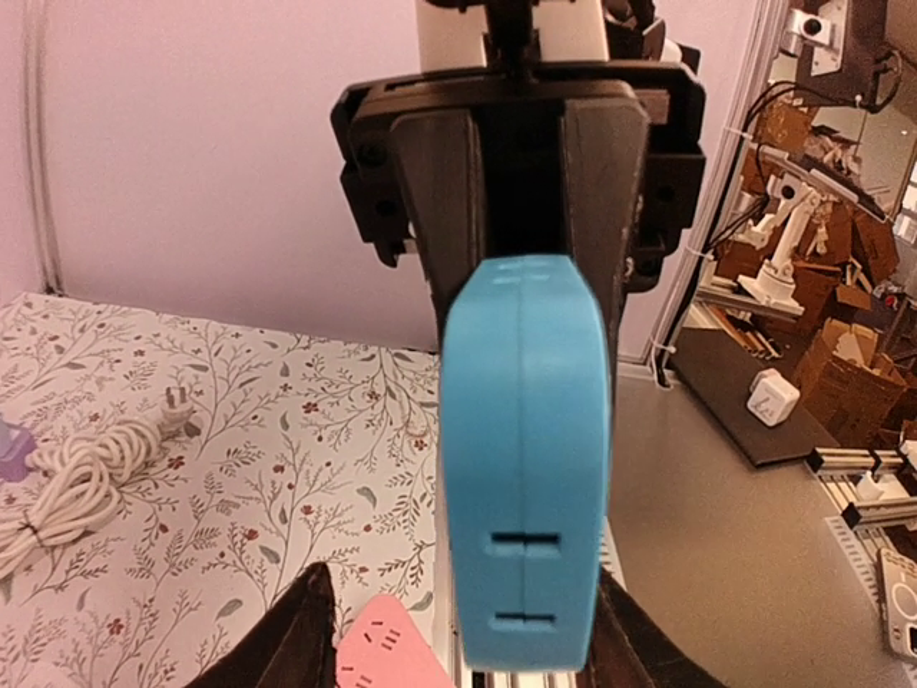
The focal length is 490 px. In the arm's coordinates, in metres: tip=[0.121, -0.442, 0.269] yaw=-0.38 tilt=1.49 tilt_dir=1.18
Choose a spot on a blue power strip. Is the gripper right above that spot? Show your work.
Blue power strip: pixel (526, 373)
Going straight down, the gripper lands at: (454, 589)
Gap right in the picture ≈ -0.005 m, after correcting for the viewing angle (in raw pixels, the point is right of the landing spot)
Gap up in the picture ≈ -0.017 m, after correcting for the viewing angle (in raw pixels, the point is above the landing spot)
Picture right, in the arm's axes = (cos(yaw), sin(yaw)) = (cos(-0.38), sin(-0.38)) = (0.929, -0.371)
Picture up, in the arm's axes = (-sin(yaw), cos(yaw)) = (0.371, 0.929)
Move = gap right × picture right + gap up × picture up = -0.005 × (0.929, -0.371) + (-0.017) × (0.371, 0.929) = (-0.011, -0.014) m
Target = tip + move = (0.121, -0.442) + (-0.011, -0.014) = (0.110, -0.456) m
Length of the move = √((-0.011)² + (-0.014)²) = 0.018 m
Lined up (within 0.02 m)? 0.018 < 0.02, so yes
